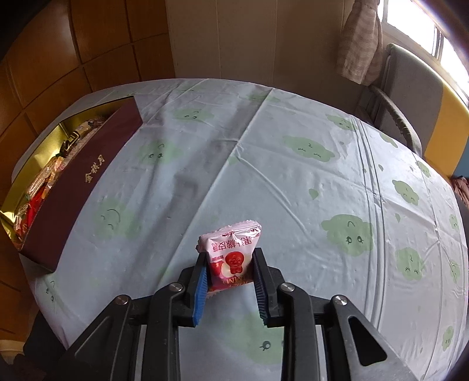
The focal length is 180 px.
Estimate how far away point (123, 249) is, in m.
0.139
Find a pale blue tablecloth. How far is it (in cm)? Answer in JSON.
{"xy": [293, 176], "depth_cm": 18.3}
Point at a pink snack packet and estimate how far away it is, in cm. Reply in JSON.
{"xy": [232, 243], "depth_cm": 10.6}
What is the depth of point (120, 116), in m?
0.198
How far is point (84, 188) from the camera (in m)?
0.162
